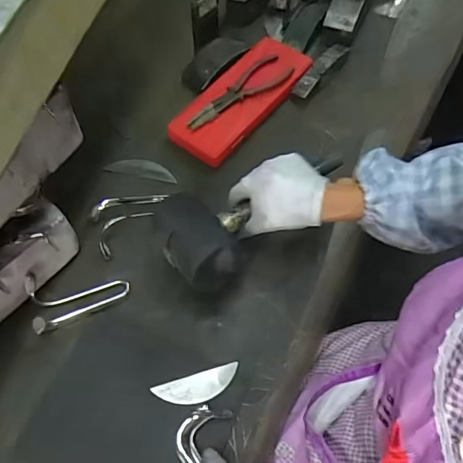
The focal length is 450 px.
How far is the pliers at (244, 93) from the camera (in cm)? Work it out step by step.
Opposite edges: (187, 127), (292, 67)
Actual span parallel to the image plane: about 18.6 cm
Span in the image = sqrt((292 - 187)^2 + (127 - 67)^2) = 121 px
Distance = focal length * actual span / span in the image = 450 * 18.6 / 121 = 69.2 cm
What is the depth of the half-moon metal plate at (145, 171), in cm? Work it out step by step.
Opposite edges: (103, 168), (177, 182)
Actual span parallel to the image plane: about 11.0 cm
Span in the image = sqrt((177 - 103)^2 + (182 - 168)^2) = 75 px
Distance = focal length * actual span / span in the image = 450 * 11.0 / 75 = 66.0 cm
